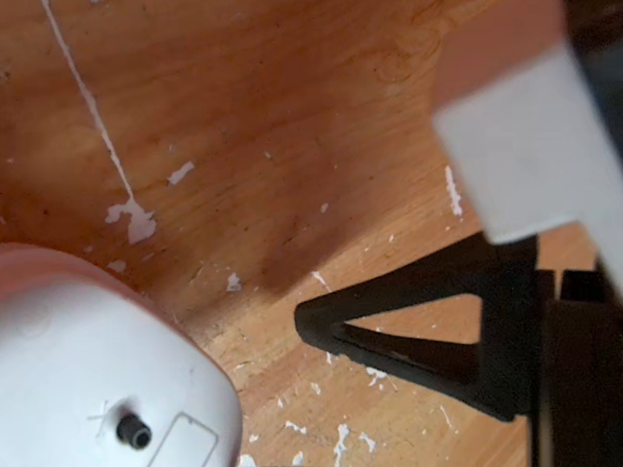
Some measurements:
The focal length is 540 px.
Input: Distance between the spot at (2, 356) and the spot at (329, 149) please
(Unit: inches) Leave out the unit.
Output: 5.7
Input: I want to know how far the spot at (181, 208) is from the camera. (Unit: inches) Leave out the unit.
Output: 6.6
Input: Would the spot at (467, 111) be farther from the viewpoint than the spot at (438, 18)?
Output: nope
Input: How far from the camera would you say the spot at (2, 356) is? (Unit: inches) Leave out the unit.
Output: 3.9
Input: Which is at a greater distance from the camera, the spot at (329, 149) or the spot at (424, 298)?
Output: spot at (329, 149)
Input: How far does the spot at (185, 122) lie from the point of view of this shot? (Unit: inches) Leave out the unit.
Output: 6.5
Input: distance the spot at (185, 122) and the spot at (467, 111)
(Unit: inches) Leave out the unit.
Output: 3.9
